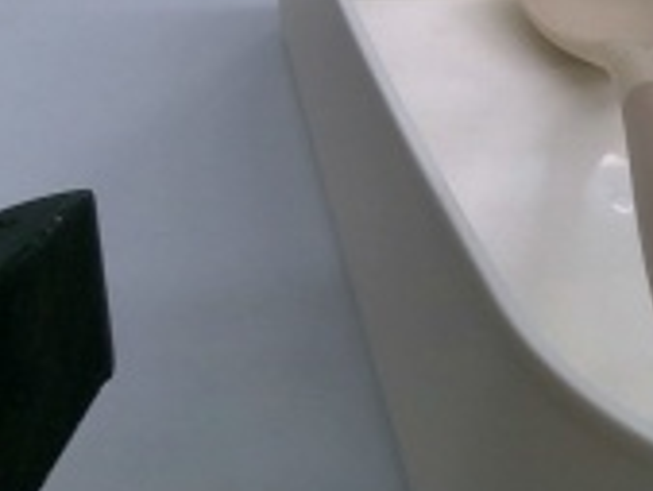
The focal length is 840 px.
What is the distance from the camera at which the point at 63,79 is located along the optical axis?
11.23 inches

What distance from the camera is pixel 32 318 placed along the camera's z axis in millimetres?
81

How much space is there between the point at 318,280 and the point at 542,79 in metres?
0.129

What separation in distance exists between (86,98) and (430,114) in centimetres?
11.4

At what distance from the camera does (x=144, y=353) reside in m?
0.212

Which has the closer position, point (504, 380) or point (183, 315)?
point (504, 380)

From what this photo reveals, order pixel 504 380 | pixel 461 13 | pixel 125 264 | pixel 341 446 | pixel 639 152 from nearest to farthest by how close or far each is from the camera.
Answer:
pixel 504 380, pixel 639 152, pixel 341 446, pixel 125 264, pixel 461 13

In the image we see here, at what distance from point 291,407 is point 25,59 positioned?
163mm

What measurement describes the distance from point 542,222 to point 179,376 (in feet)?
0.376

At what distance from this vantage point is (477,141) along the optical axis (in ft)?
0.900

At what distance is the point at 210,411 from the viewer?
0.201 meters

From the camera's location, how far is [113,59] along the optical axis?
11.59 inches

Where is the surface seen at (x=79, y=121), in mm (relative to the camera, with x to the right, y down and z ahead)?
(-77, -39, 270)

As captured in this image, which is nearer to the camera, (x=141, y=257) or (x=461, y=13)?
(x=141, y=257)

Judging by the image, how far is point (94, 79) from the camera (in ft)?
0.941

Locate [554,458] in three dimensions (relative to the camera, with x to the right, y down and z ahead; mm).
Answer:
(28, 26, 104)

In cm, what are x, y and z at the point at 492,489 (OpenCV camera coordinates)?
(2.1, 3.1, 10.8)

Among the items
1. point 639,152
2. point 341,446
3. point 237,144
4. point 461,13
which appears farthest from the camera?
point 461,13

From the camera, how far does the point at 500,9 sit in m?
0.330

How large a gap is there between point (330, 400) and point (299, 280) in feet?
0.125

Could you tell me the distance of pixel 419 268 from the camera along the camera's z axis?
0.398ft

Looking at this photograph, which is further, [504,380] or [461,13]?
[461,13]

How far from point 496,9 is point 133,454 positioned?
8.88 inches
